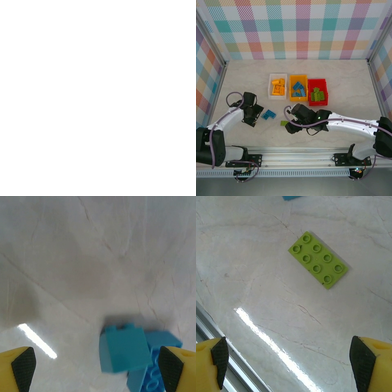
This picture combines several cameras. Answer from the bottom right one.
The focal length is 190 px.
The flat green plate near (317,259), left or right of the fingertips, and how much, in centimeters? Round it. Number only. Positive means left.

-3

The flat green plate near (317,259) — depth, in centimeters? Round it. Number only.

21

